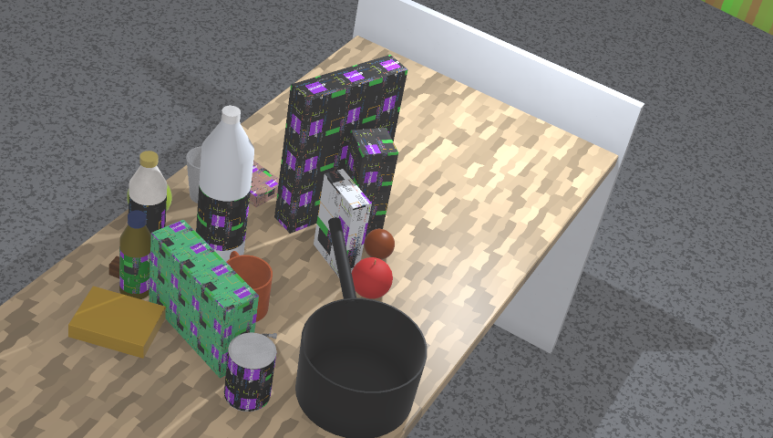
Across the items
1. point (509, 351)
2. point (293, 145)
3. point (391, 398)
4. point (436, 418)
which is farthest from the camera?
point (509, 351)

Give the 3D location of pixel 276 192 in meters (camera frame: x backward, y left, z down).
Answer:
(-2.217, 0.210, -0.050)

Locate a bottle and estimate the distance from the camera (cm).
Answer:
(135,256), 189.8 cm

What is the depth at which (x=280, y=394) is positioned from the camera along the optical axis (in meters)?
1.86

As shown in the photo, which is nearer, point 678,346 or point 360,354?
point 360,354

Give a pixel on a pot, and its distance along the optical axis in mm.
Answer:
[358,360], 1934 mm

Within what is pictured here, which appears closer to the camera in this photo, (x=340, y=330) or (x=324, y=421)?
(x=324, y=421)

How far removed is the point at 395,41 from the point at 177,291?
1008mm

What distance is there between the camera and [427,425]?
2.67 metres

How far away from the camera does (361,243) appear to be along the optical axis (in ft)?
6.70

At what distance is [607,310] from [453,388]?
0.54 m

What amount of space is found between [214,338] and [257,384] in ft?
0.36

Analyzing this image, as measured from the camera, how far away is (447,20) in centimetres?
255.5

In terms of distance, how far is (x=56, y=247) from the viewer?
291.7 centimetres

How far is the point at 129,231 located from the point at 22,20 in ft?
6.60

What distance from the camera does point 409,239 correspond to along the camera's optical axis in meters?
2.19

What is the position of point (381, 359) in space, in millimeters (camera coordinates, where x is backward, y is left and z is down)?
(-1944, 8, 236)

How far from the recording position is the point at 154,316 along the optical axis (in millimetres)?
1902

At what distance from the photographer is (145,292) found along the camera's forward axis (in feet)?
6.44
